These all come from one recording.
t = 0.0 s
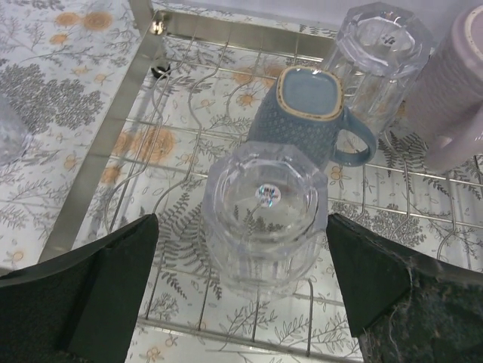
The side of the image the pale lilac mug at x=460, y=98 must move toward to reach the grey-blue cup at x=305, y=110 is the left.
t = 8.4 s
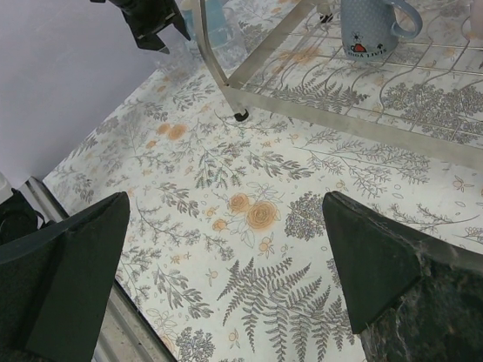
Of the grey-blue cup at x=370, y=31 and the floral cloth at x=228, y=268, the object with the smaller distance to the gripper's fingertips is the floral cloth.
